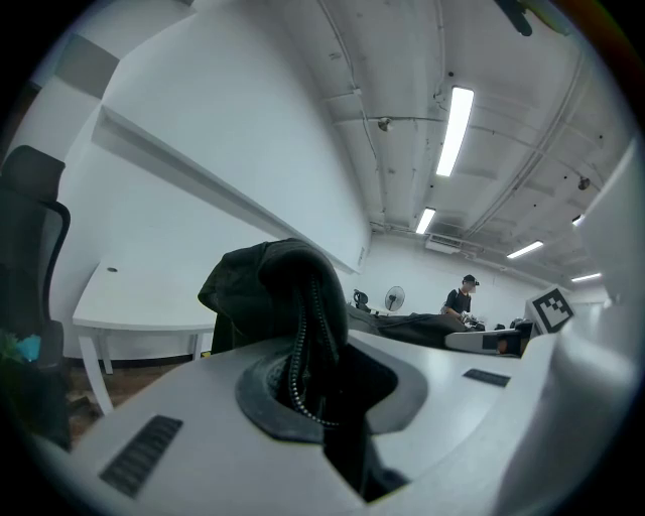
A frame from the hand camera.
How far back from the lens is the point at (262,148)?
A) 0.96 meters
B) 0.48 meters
A
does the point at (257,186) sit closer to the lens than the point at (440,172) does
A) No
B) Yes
B
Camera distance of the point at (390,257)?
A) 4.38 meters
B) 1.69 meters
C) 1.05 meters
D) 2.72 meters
A
